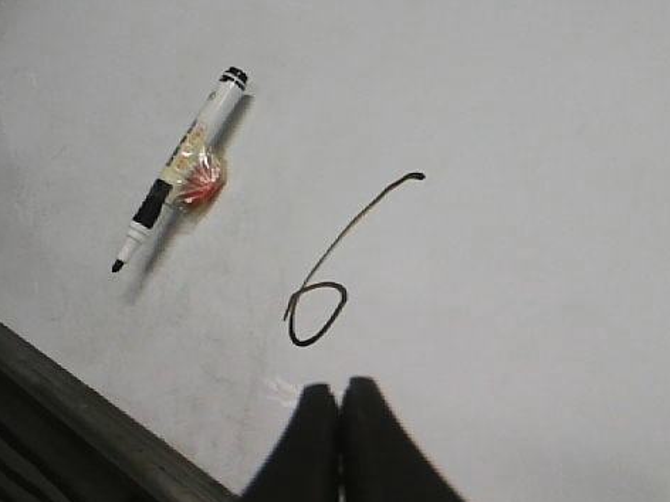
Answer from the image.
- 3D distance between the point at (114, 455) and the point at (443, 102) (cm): 25
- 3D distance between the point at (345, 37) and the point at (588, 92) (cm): 16
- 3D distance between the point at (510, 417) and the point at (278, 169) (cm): 19
